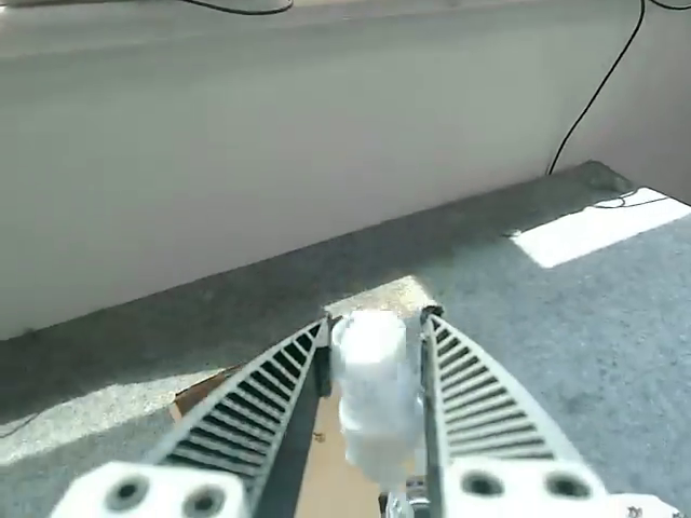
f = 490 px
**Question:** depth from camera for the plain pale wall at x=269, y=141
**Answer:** 0.469 m.

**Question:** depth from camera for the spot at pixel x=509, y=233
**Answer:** 0.571 m.

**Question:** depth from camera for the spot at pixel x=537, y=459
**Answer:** 0.081 m.

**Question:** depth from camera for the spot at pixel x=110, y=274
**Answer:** 0.461 m.

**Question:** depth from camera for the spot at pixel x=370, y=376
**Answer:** 0.128 m.

